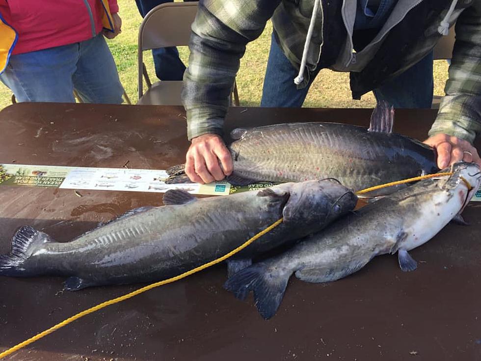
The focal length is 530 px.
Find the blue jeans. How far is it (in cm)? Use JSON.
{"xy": [390, 91], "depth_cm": 143.1}
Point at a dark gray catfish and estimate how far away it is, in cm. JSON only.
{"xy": [327, 153], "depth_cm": 112.3}
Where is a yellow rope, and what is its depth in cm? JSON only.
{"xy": [402, 181], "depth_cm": 105.5}
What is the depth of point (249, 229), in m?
0.97
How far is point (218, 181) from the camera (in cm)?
115.6
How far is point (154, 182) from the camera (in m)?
1.15
